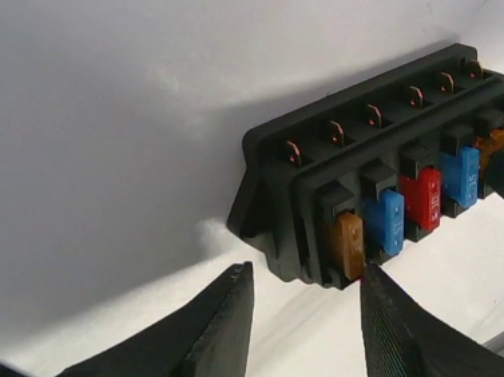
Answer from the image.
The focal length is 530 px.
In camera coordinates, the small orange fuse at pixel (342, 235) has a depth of 14.1 centimetres.
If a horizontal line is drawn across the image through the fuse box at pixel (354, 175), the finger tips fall below it.
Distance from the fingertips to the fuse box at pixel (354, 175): 3.3 centimetres.
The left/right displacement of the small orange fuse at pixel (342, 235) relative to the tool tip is 1.6 centimetres right.
